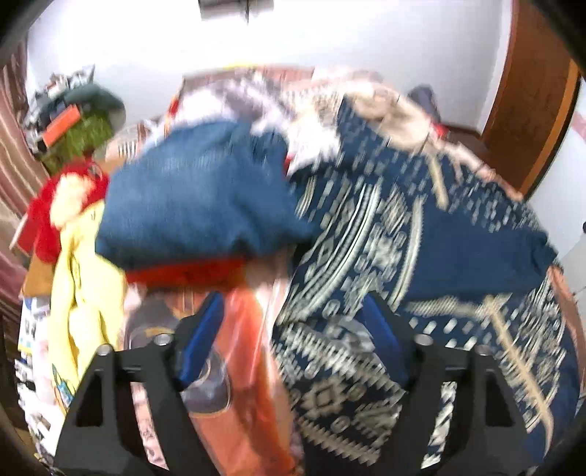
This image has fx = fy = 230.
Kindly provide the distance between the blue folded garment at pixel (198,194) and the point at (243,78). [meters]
0.495
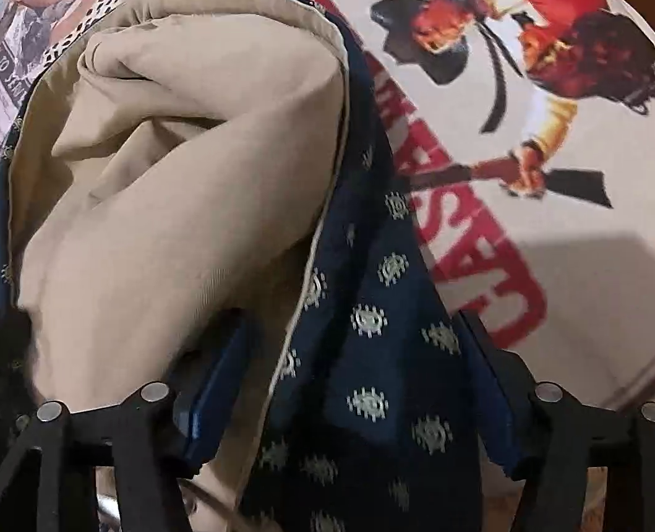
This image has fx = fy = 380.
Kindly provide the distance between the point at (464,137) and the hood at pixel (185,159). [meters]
0.113
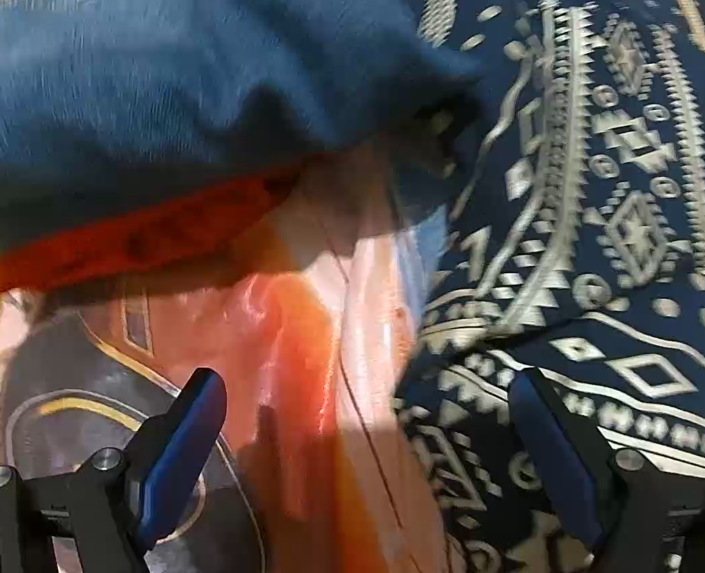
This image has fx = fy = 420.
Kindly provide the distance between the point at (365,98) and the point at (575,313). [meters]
0.089
